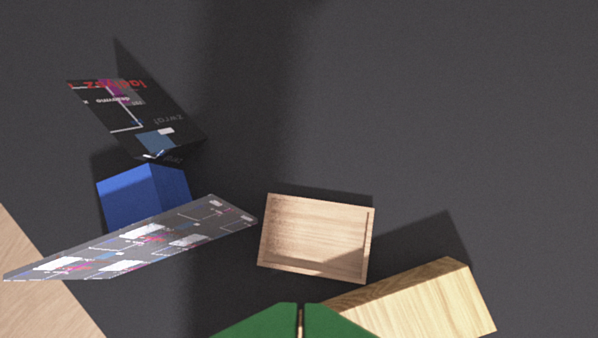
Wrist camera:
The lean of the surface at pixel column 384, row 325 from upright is 90°.
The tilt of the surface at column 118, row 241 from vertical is 14°.
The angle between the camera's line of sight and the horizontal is 81°.
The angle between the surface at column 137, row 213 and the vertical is 90°.
